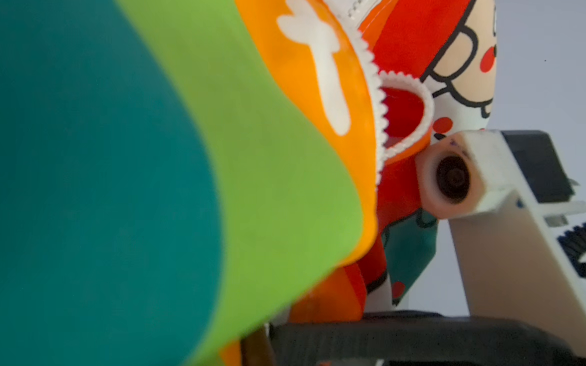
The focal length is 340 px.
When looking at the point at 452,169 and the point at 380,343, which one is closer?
the point at 380,343

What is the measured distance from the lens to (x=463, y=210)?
0.522 ft

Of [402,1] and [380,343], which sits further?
[402,1]

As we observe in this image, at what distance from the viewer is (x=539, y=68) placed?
2.188 ft

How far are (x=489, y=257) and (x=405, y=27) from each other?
0.10m

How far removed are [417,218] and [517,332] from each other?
3.16 inches

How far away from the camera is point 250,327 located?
0.08m

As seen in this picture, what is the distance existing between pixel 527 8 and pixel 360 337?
2.527ft

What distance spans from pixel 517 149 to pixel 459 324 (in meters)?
0.07

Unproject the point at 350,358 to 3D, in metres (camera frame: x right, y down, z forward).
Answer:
(0.016, 0.049, 0.114)

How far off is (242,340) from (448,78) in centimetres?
16.8

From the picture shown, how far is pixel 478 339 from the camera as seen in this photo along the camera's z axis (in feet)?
0.39

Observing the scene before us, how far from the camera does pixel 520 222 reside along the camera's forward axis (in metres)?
0.15

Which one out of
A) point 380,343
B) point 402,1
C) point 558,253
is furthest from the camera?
point 402,1

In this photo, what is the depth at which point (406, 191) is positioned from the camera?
18.3 cm

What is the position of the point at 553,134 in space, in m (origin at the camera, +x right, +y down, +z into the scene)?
(0.426, -0.081, 0.655)

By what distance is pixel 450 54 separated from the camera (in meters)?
0.18

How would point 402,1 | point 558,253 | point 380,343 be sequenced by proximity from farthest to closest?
point 402,1, point 558,253, point 380,343

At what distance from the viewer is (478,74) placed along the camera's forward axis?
19.5cm

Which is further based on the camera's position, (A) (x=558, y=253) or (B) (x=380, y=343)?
(A) (x=558, y=253)

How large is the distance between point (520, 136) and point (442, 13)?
0.06 meters

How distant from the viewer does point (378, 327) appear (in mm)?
117

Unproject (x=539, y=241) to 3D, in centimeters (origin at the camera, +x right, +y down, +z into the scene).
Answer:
(8.5, 1.8, 14.2)
